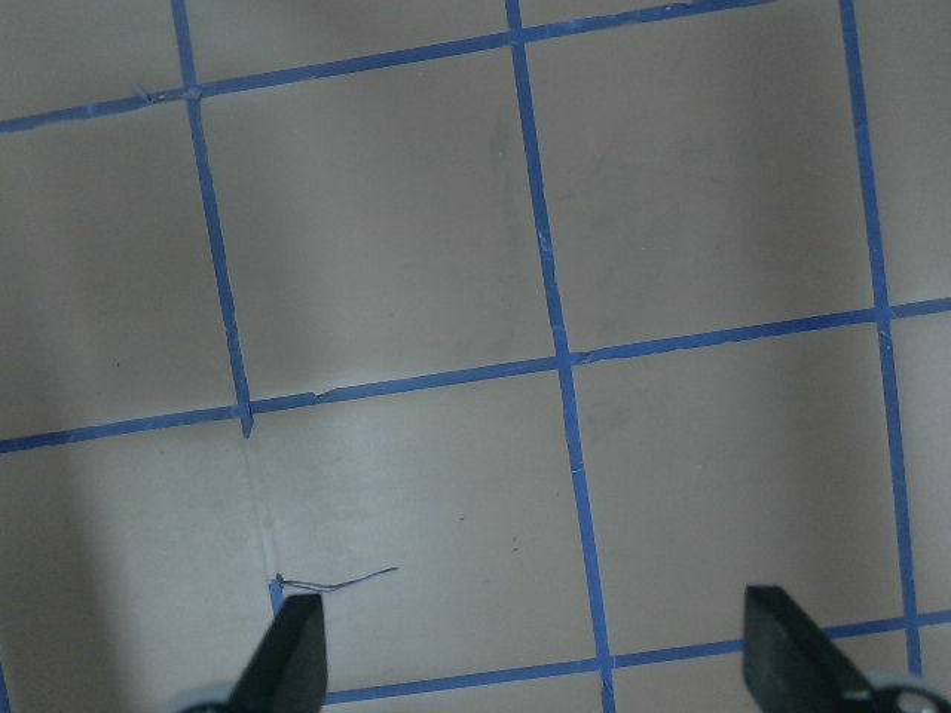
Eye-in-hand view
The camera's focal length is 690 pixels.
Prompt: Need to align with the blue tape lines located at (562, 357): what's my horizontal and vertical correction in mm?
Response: Move 50mm to the right and 17mm up.

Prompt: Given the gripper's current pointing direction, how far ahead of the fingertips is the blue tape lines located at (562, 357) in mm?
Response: Still 362mm.

